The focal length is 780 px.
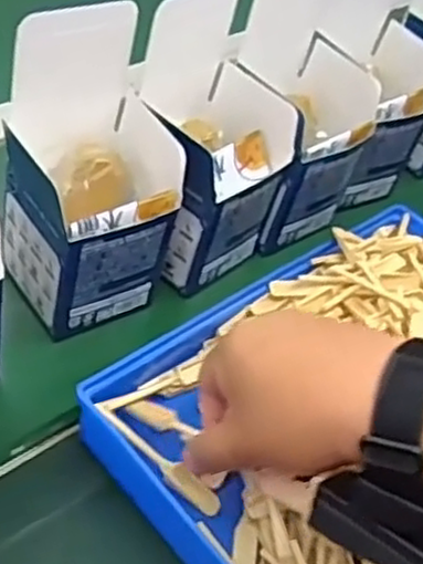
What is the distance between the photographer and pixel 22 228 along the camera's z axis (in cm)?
49.2

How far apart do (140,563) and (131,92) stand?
28.4 cm

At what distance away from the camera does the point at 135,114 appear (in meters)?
0.500

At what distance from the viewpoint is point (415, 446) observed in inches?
12.54

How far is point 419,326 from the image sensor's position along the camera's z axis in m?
0.507

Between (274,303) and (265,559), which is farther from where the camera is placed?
(274,303)

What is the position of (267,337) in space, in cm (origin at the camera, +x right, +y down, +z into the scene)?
(2.7, 2.7, 38.4)

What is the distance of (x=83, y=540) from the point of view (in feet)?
1.340

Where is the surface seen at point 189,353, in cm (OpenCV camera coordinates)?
(-1.4, 4.4, 47.8)

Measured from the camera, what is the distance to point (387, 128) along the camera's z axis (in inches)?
24.56

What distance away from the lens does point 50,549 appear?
39.9 centimetres

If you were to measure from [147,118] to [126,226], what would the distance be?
0.074 metres

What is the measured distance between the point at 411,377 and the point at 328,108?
0.338 meters

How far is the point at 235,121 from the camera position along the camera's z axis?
57.0 centimetres

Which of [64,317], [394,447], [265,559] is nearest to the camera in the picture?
[394,447]

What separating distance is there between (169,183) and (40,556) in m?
0.235

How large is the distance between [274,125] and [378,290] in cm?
13.2

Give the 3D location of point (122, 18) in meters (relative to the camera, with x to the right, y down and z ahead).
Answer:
(-0.053, -0.155, 0.465)

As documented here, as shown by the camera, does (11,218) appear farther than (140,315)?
No

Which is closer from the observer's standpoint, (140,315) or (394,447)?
(394,447)

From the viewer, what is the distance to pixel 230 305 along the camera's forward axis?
1.709ft

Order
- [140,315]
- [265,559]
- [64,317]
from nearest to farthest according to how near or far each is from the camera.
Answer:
[265,559] → [64,317] → [140,315]

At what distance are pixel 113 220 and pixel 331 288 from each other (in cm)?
16.0
